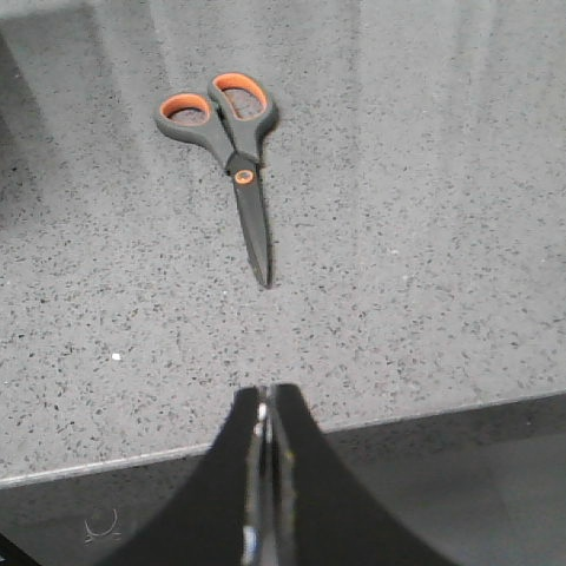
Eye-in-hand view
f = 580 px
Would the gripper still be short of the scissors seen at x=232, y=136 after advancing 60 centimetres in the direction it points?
No.
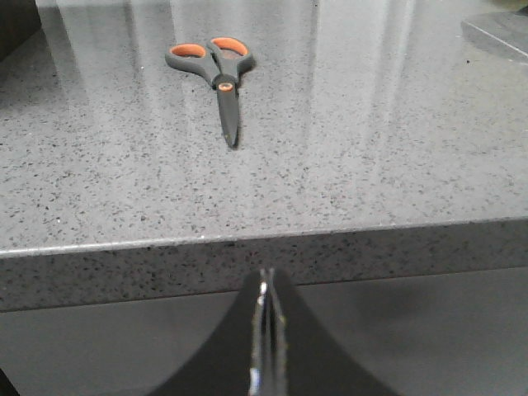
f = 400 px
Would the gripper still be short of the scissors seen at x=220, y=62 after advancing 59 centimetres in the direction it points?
No.
